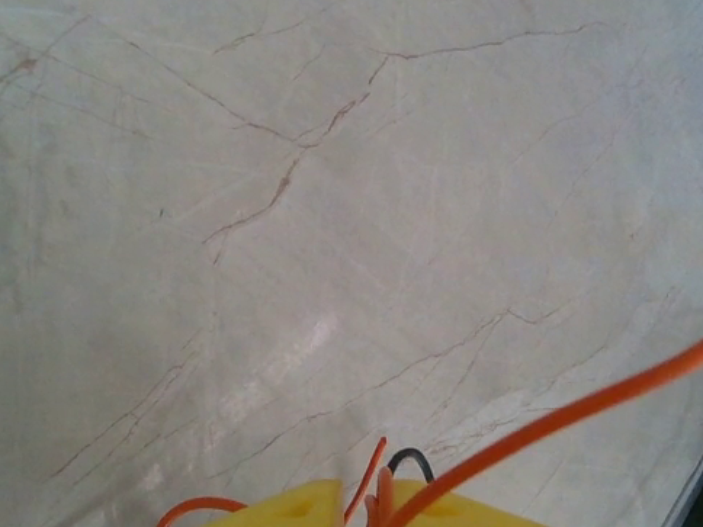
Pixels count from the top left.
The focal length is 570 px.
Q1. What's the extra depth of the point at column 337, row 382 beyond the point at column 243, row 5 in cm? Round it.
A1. Measured from the camera, the point at column 337, row 382 sits behind the point at column 243, row 5 by 2 centimeters.

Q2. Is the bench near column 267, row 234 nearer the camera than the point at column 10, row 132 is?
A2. Nope.

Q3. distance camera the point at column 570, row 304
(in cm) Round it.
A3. The depth at the point at column 570, row 304 is 20 centimeters.

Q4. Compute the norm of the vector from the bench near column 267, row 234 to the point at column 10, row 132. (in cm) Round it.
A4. A string stretched from the bench near column 267, row 234 to the point at column 10, row 132 would measure 5 centimeters.

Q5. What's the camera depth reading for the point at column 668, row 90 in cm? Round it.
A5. In this image, the depth of the point at column 668, row 90 is roughly 23 centimeters.

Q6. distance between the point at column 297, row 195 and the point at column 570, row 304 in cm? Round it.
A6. The real-world distance between the point at column 297, row 195 and the point at column 570, row 304 is approximately 12 centimeters.

